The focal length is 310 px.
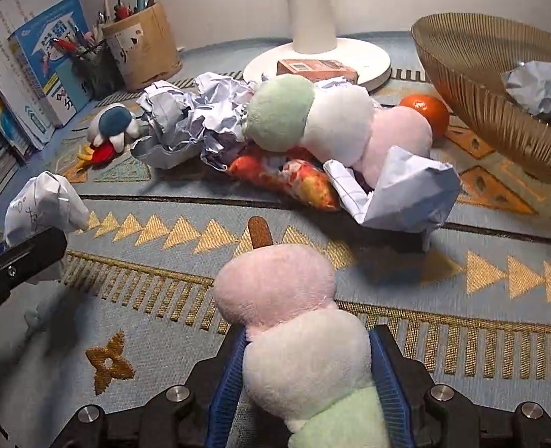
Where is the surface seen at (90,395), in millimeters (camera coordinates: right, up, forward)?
(-116, -99, 145)

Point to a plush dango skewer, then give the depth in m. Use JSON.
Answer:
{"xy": [303, 350], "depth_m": 0.098}

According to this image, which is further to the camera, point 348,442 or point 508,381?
point 508,381

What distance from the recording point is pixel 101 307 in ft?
0.602

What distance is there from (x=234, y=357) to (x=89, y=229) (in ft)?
0.680

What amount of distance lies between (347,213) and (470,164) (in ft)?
0.340

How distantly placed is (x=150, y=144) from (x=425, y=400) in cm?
23.5

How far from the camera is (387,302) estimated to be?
0.478 feet

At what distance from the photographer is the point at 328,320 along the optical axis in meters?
0.105

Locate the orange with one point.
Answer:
(427, 112)

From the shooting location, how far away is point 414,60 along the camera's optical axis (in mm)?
304

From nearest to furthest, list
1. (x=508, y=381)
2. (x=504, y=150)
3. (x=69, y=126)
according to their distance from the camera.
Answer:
(x=508, y=381) → (x=504, y=150) → (x=69, y=126)

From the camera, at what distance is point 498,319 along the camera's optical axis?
4.86 inches

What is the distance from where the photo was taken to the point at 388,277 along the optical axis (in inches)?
6.08

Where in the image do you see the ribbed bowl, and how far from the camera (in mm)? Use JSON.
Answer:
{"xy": [481, 96], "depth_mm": 133}

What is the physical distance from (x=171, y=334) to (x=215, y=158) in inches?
4.51

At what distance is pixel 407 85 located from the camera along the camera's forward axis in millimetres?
271

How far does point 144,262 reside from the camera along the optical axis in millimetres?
198

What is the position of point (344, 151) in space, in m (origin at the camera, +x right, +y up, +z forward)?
(0.038, 0.042, 0.171)

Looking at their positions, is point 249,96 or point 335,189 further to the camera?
point 249,96
